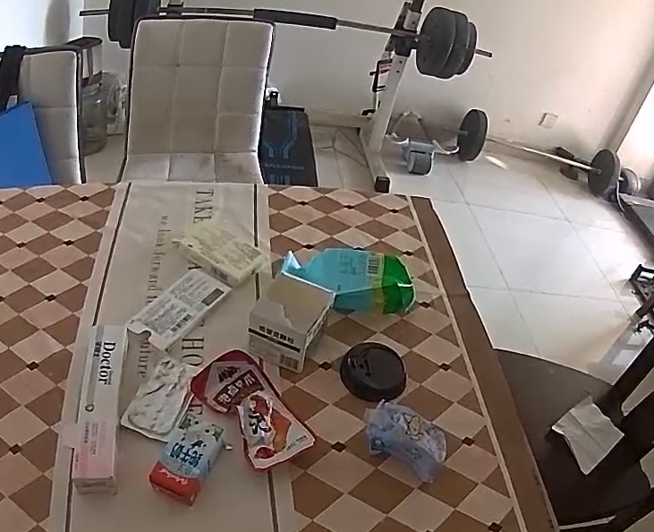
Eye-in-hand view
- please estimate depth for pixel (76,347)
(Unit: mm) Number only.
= 648
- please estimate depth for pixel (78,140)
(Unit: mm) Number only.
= 1268
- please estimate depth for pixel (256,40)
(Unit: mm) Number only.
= 1434
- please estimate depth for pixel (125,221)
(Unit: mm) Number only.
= 844
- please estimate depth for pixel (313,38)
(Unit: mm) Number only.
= 2396
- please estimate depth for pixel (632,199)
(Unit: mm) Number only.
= 2854
